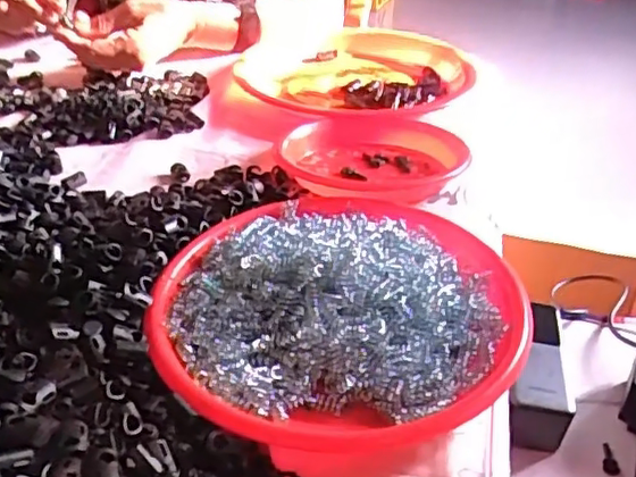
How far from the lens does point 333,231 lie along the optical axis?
475 millimetres

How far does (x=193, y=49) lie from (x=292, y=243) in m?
0.468

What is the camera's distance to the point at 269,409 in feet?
1.213

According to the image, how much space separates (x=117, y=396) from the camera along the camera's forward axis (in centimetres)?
34.5

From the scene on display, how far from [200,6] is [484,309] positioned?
524mm

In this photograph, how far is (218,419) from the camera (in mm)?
349

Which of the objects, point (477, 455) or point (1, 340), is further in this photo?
point (1, 340)

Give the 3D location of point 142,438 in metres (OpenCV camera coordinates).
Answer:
(-0.085, 0.097, 0.333)

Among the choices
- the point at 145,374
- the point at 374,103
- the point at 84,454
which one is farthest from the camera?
the point at 374,103

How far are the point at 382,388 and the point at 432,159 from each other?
28.9 centimetres

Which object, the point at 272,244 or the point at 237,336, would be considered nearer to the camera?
the point at 237,336

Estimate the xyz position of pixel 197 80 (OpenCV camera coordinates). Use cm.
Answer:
(-13.3, -17.5, 76.4)

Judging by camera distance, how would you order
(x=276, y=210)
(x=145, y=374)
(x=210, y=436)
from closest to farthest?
1. (x=210, y=436)
2. (x=145, y=374)
3. (x=276, y=210)

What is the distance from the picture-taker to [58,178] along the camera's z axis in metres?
0.590

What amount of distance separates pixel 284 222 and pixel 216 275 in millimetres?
75

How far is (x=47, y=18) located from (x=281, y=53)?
0.256 m

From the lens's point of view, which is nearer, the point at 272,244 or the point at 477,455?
the point at 477,455

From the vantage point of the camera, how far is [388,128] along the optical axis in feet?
2.142

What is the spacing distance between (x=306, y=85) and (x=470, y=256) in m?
0.408

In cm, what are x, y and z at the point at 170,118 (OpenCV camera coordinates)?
(-14.3, -11.7, 67.4)

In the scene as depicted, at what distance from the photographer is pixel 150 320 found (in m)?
0.410

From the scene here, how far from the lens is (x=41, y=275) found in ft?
1.460

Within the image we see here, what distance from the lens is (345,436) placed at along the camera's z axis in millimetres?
337
